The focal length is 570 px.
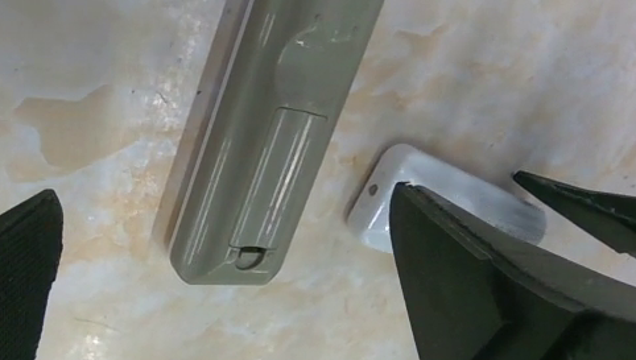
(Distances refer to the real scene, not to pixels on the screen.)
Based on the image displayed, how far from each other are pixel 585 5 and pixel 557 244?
160mm

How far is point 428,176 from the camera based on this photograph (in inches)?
10.50

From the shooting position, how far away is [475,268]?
0.109 meters

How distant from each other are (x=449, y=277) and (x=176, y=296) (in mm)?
148

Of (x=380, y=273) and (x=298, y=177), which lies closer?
(x=298, y=177)

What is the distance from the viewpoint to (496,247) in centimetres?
11.5

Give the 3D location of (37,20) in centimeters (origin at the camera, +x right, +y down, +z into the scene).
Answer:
(-8.5, -4.8, 15.9)

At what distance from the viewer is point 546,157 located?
0.343 m

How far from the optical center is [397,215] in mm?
150

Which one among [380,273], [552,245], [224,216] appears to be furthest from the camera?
[552,245]

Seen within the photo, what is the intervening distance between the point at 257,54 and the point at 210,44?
21mm

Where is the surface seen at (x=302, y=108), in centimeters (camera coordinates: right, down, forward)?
(-0.6, -2.5, 20.2)

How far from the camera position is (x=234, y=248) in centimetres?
21.4

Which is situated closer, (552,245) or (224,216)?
(224,216)

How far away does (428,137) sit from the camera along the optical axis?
0.917 ft

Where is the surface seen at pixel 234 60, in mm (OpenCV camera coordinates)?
(-29, -42, 194)

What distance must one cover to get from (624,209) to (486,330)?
0.669 feet

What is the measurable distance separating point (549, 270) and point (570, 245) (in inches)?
12.66

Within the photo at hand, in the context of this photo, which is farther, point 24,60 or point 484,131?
point 484,131

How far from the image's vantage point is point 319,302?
29.1cm

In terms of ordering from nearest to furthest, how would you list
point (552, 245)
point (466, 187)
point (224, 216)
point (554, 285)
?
point (554, 285)
point (224, 216)
point (466, 187)
point (552, 245)

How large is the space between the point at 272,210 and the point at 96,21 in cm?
9.2

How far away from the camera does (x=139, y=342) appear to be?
23.8 centimetres
